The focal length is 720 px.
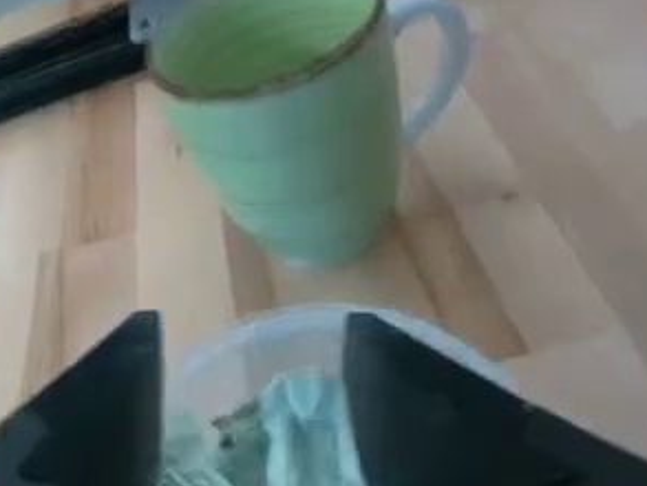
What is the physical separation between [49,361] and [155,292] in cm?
5.7

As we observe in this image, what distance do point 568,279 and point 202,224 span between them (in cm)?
16.1

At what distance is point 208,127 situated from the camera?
23.7 centimetres

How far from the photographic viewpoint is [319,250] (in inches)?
11.68

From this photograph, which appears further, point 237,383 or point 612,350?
point 612,350

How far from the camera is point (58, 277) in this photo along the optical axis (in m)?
0.342

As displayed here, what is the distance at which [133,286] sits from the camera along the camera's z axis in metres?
0.326

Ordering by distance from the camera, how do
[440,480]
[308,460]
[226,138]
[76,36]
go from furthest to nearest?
1. [76,36]
2. [226,138]
3. [308,460]
4. [440,480]

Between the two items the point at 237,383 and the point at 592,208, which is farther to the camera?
the point at 592,208

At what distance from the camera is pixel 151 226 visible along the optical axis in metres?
0.351

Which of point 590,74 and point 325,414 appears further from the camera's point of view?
point 590,74

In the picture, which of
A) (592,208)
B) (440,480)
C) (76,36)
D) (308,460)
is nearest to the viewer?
(440,480)

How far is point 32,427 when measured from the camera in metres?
0.066

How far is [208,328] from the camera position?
0.299m

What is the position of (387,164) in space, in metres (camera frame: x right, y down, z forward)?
(0.023, -0.030, 0.286)

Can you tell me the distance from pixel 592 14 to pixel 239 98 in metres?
0.232

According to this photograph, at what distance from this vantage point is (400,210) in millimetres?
320

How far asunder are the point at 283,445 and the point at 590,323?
13.7 cm

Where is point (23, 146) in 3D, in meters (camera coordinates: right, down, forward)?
(-0.192, -0.062, 0.432)

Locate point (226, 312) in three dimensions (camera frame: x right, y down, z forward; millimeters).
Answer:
(-42, 30, 303)

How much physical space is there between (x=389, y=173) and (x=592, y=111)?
0.344 ft

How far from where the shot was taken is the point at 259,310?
30.0cm

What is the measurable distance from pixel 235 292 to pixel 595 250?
14.0 cm
